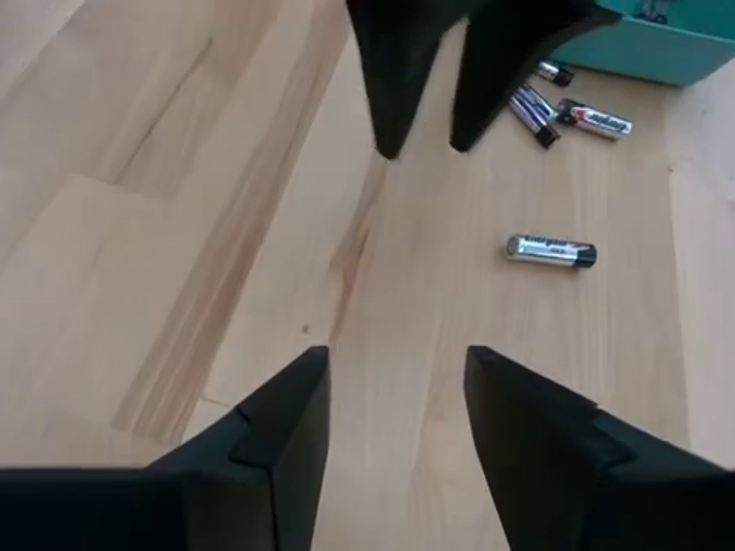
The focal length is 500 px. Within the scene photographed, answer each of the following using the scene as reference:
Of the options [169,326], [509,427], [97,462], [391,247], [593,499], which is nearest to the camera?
[593,499]

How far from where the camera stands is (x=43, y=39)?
0.841 ft

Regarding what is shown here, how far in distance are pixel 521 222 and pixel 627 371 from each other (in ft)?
0.319

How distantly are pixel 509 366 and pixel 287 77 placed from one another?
247mm

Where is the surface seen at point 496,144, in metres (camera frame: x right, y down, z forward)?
(0.080, -0.082, 0.312)

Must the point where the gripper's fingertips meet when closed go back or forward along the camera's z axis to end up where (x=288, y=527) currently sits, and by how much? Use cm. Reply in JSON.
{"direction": "back", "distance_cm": 4.1}

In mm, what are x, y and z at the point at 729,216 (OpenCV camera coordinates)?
(247, -40, 343)

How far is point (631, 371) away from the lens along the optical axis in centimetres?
26.4

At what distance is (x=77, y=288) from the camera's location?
0.677 feet

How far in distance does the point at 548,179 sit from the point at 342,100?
136mm

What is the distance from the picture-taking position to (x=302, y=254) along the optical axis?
0.242 metres

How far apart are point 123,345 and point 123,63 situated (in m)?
0.159

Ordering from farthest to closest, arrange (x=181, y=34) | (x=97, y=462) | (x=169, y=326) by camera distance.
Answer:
(x=181, y=34), (x=169, y=326), (x=97, y=462)

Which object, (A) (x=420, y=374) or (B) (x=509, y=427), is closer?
(B) (x=509, y=427)

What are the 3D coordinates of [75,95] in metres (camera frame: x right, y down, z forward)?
(-0.149, -0.092, 0.247)

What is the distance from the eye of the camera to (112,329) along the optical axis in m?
0.203

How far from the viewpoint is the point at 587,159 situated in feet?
1.077

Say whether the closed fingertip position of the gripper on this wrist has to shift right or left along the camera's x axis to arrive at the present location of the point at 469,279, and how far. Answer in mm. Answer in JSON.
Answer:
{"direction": "right", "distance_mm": 45}

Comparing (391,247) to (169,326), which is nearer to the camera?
(169,326)

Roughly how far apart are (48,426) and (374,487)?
12.9cm

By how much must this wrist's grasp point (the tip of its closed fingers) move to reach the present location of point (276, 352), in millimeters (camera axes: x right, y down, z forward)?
(-48, 15, 108)

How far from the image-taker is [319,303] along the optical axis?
23.3 cm

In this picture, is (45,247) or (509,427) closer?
(509,427)

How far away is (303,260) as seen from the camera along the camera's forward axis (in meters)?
0.241

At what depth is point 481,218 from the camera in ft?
0.926

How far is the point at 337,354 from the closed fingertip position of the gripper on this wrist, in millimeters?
119

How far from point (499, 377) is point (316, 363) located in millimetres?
34
